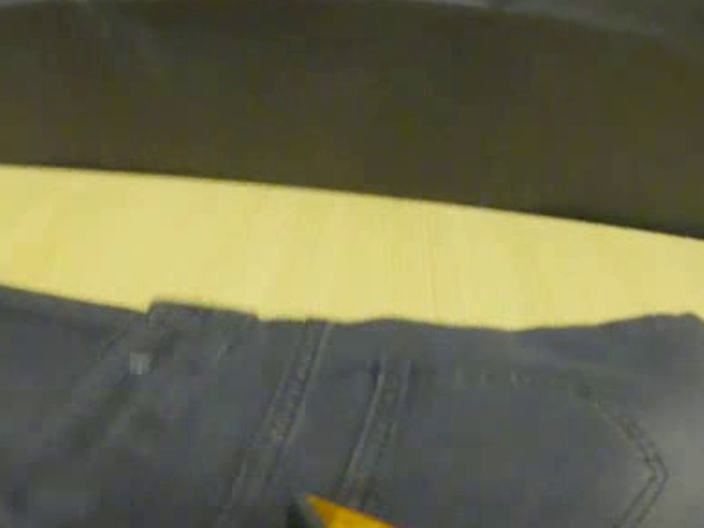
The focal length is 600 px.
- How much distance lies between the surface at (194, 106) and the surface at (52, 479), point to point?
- 37.6 centimetres or so.
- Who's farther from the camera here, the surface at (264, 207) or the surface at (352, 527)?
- It would be the surface at (264, 207).
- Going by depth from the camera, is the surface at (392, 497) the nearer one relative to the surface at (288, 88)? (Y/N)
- Y.
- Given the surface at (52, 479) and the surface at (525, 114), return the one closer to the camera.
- the surface at (52, 479)
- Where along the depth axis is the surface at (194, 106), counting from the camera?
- Around 47.6 centimetres.
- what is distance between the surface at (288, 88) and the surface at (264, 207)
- They're about 11.6 centimetres apart.
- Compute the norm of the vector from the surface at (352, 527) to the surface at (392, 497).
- Looks like 10.1 centimetres.
